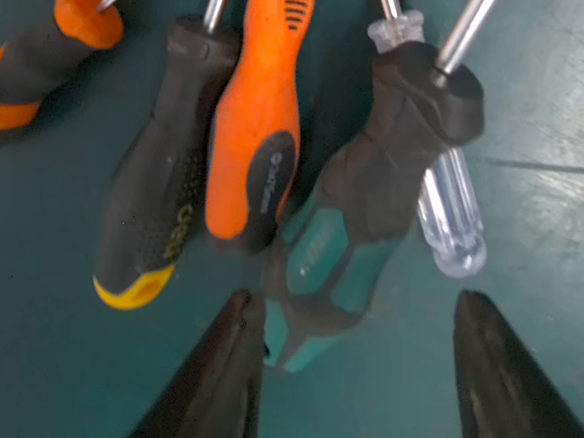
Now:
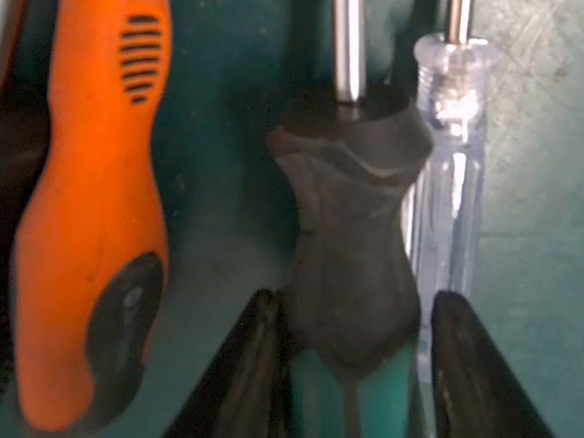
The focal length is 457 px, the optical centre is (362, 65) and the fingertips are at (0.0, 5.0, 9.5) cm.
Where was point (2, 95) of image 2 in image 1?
[220, 23]
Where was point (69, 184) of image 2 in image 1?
[249, 74]
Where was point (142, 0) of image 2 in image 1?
out of view
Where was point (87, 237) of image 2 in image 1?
[255, 109]
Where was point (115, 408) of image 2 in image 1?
[260, 243]
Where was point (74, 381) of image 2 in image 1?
[236, 204]
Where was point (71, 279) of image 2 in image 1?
[243, 133]
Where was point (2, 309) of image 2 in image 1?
[203, 159]
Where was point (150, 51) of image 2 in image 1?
out of view
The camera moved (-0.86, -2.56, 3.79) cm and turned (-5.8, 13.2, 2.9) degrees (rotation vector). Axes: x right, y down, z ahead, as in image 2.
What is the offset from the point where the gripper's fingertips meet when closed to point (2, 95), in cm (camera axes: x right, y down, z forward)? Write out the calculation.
Same point in image 1: (220, 23)
Lens distortion: small
Without the rotation = (220, 23) rotated by (5.8, -13.2, -2.9) degrees = (86, -21)
Parallax in y = -21 - 95 = -116 px
Pixels from centre = -21 - 65 = -86 px
Depth = (focal length × move down - pixels from centre × move ahead) / parallax = (457 × (-2.56) - (-86) × 3.79) / (-116) = (-1169.92 - (-325.94)) / (-116) = -843.98 / (-116) = 7.3 cm
Right of the camera = (x - centre x) × depth / focal length = (2 - 362) × 7.3 / 457 = -5.8 cm
Down from the camera = (y - centre y) × depth / focal length = (95 - 65) × 7.3 / 457 = 0.5 cm
From the fingertips = (right, down, depth) - fingertips = (-5.8, 0.5, 7.3) - (0.0, 5.0, 9.5) = (-5.8, -4.5, -2.2) cm
Between the fingers? no
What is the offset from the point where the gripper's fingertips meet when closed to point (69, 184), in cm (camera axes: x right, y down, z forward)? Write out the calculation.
Same point in image 1: (249, 74)
Lens distortion: small
Without the rotation = (249, 74) rotated by (5.8, -13.2, -2.9) degrees = (127, 35)
Parallax in y = 35 - 184 = -149 px
Pixels from centre = 35 - 65 = -30 px
Depth = (focal length × move down - pixels from centre × move ahead) / parallax = (457 × (-2.56) - (-30) × 3.79) / (-149) = (-1169.92 - (-113.7)) / (-149) = -1056.22 / (-149) = 7.1 cm
Right of the camera ≈ -4.6 cm
Down from the camera ≈ 1.7 cm
From the fingertips = (right, down, depth) - fingertips = (-4.6, 1.7, 7.1) - (0.0, 5.0, 9.5) = (-4.6, -3.3, -2.4) cm
Between the fingers? no
